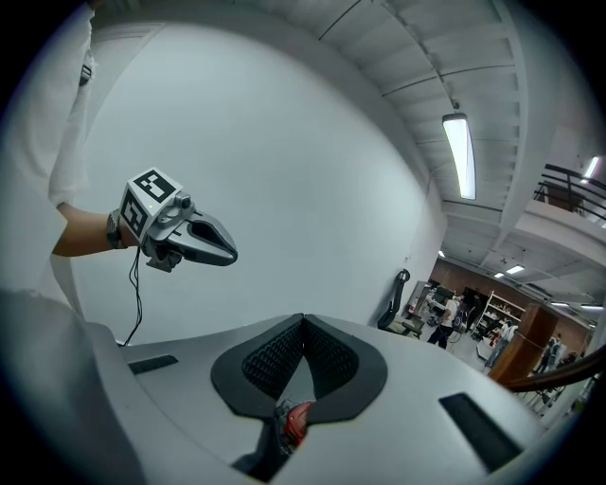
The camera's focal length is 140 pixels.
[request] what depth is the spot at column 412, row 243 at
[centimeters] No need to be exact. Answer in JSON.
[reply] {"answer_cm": 160}
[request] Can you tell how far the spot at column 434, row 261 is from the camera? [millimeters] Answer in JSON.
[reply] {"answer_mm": 2439}
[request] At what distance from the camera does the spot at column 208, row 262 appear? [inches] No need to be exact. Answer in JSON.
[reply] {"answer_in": 7}
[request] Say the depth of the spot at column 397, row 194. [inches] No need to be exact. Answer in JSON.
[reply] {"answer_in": 47}
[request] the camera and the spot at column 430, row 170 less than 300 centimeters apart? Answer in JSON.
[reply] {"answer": true}
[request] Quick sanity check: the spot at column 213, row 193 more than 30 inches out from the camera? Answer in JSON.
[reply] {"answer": false}
